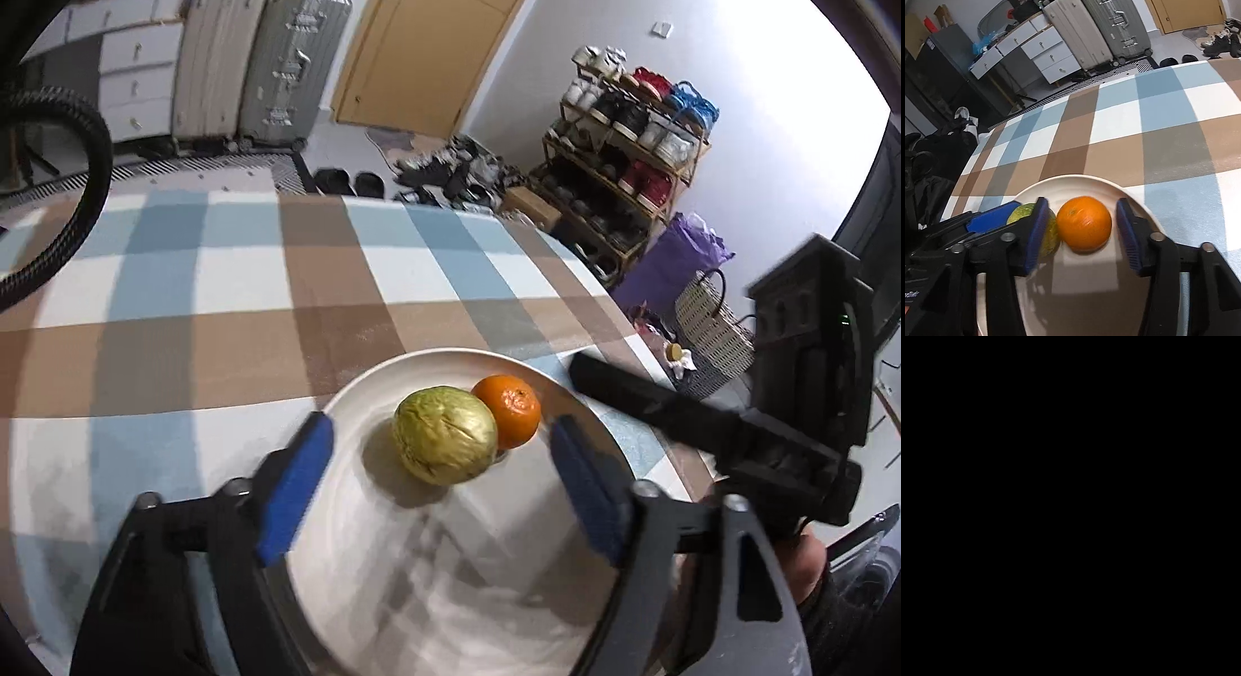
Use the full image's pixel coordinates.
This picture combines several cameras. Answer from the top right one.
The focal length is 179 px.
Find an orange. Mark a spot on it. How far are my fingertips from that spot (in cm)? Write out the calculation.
Where the fingertips would meet: at (1083, 208), depth ≈ 12.9 cm
Orange: at (1084, 227), depth ≈ 11.3 cm
Forward = object depth − fingertip depth = 11.3 − 12.9 = -1.6 cm
Right of the fingertips ≈ 0.1 cm
Down from the fingertips ≈ 0.9 cm
Straight-line distance = √(forward² + right² + down²) = √((-1.6)² + 0.1² + 0.9²) = 1.8 cm
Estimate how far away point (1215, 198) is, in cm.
11.7
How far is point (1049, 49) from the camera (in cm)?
142.8
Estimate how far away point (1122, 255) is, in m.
0.128
